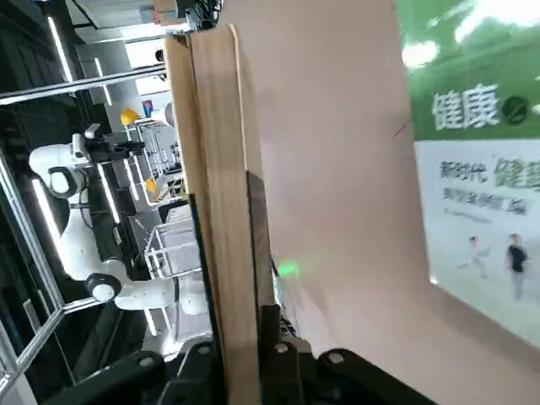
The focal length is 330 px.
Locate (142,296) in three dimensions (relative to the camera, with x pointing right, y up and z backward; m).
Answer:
(-0.497, -0.357, -1.254)

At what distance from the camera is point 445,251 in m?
0.26

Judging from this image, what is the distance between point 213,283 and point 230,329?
0.055ft

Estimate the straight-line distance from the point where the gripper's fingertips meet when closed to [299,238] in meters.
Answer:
0.71

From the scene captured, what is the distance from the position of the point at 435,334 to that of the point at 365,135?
9.75 inches

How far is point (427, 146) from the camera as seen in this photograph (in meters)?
0.25

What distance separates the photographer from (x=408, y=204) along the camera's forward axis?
1.178 feet

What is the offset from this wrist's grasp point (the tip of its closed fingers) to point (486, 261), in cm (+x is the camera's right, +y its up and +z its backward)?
(15.7, 1.5, -6.8)

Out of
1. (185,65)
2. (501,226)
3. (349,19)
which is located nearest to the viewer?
(185,65)

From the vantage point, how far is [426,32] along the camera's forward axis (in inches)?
8.72

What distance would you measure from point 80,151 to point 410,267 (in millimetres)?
858

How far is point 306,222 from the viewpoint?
0.76 m

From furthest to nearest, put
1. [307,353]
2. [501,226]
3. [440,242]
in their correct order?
[440,242] → [501,226] → [307,353]

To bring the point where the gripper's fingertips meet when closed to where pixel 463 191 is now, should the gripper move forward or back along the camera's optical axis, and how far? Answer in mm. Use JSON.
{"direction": "forward", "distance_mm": 72}

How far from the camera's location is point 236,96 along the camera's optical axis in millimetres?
98

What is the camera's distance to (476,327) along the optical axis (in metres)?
0.30

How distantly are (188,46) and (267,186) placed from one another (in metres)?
1.01

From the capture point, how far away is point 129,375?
9.7 centimetres

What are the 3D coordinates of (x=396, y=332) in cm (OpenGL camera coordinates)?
(17.7, -18.2, -45.8)

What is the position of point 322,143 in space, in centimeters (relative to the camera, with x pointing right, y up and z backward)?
(8.7, 10.2, -55.4)

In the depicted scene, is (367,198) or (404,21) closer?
(404,21)

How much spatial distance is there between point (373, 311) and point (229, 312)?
0.47 meters

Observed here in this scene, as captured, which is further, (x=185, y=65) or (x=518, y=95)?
(x=518, y=95)

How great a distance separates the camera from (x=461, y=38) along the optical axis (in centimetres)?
19.6

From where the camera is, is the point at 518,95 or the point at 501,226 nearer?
the point at 518,95

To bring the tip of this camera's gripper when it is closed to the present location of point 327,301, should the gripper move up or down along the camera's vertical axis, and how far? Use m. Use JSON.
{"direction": "down", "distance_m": 0.170}

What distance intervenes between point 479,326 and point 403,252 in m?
0.11
